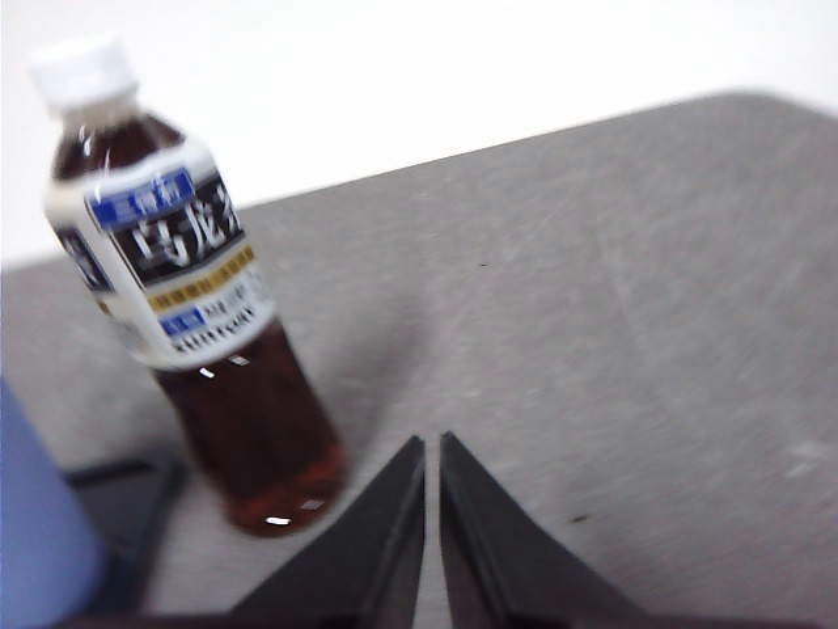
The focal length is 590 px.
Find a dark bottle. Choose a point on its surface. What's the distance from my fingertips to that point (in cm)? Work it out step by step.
Where the fingertips would meet: at (434, 454), depth ~ 12.3 cm
Dark bottle: at (140, 212), depth ~ 19.4 cm
Forward = object depth - fingertip depth = 19.4 - 12.3 = 7.1 cm
Right of the fingertips ~ -9.6 cm
Down from the fingertips ~ -6.2 cm
Distance = sqrt(forward**2 + right**2 + down**2) = sqrt(7.1**2 + (-9.6)**2 + (-6.2)**2) = 13.5 cm
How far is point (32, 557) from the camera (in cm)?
24.8
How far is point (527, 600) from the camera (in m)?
0.068
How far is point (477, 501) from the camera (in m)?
0.092
